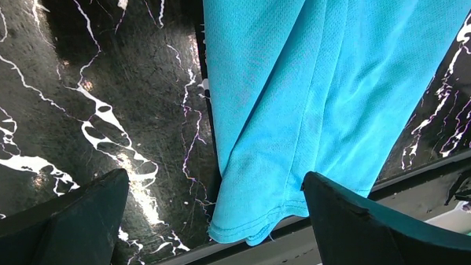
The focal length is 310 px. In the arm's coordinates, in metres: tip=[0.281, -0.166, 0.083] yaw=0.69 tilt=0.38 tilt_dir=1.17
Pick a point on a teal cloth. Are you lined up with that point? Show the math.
Teal cloth: at (330, 35)
Where the gripper would land: (181, 96)
Gap right in the image ~ 0.089 m
Gap up in the image ~ 0.039 m
Image right, in the arm's axes = (cos(yaw), sin(yaw)) = (cos(0.69), sin(0.69)) = (0.771, 0.637)
Image up, in the arm's axes = (-sin(yaw), cos(yaw)) = (-0.637, 0.771)
Move = gap right * image right + gap up * image up = 0.089 * (0.771, 0.637) + 0.039 * (-0.637, 0.771) = (0.044, 0.087) m
New position = tip + move = (0.281, -0.166) + (0.044, 0.087) = (0.325, -0.079) m
Distance to move = sqrt(0.044**2 + 0.087**2) = 0.097 m
Lined up (within 0.02 m)? 0.097 >= 0.02, so no
